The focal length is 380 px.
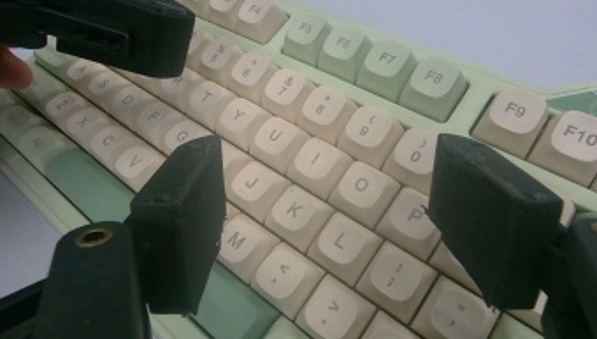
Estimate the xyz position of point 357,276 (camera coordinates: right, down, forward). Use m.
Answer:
(0.017, 0.032, 0.114)

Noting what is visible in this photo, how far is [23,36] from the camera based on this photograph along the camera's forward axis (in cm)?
11.4

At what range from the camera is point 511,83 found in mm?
136

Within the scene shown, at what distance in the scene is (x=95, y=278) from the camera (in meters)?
0.060

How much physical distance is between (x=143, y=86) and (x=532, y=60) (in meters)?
0.180

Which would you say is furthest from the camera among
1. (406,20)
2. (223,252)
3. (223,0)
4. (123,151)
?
(406,20)

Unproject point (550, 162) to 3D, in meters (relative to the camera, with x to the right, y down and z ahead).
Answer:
(0.077, -0.002, 0.115)

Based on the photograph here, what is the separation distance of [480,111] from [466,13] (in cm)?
9.3

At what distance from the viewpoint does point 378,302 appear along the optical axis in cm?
11.0

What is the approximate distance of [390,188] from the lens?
0.122 m

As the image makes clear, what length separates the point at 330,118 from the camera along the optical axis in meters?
0.136

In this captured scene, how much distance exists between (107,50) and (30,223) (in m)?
0.106

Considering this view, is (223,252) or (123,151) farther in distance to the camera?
(123,151)

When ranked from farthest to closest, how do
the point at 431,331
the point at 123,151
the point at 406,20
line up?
1. the point at 406,20
2. the point at 123,151
3. the point at 431,331

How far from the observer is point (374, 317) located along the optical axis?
10.7cm

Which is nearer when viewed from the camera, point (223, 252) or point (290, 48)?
point (223, 252)

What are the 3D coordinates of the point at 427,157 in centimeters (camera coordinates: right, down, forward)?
(4.1, -0.4, 12.1)

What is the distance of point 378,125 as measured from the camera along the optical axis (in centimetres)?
13.0

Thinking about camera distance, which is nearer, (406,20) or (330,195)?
(330,195)

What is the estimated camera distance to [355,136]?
0.430ft

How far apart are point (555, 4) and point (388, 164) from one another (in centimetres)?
14.2

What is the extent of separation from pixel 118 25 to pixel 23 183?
9.1 centimetres

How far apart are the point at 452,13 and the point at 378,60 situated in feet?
0.290
